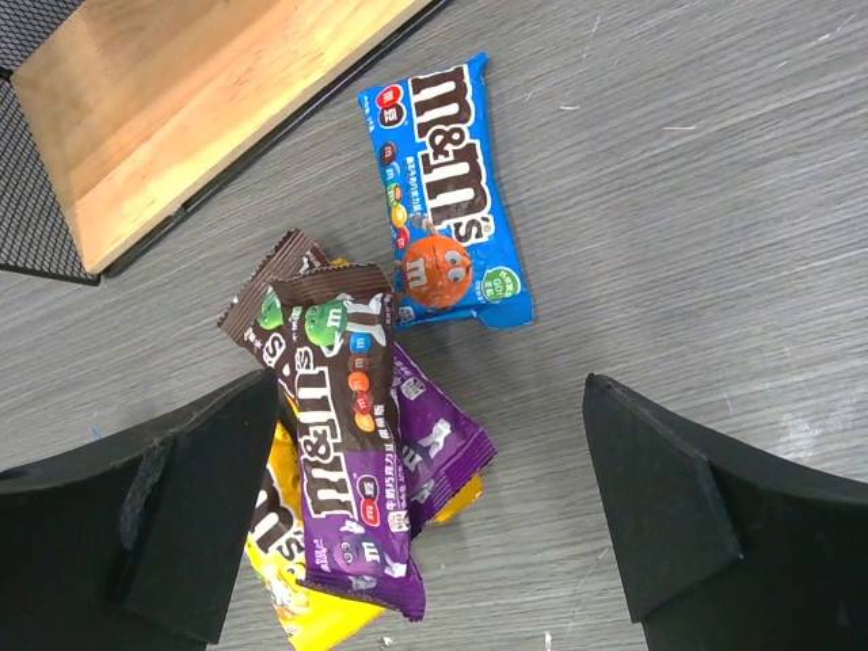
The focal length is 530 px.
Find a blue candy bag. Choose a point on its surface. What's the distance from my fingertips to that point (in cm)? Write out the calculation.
Where the fingertips would meet: at (425, 389), depth: about 14.9 cm
Blue candy bag: at (456, 258), depth: about 22.7 cm
Forward = object depth - fingertip depth = 22.7 - 14.9 = 7.8 cm
Right of the fingertips: about 1.1 cm
Down from the fingertips: about -4.6 cm
Distance = sqrt(forward^2 + right^2 + down^2) = sqrt(7.8^2 + 1.1^2 + (-4.6)^2) = 9.1 cm
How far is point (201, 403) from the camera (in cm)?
11.4
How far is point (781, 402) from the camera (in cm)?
20.3
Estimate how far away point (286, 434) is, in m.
0.255
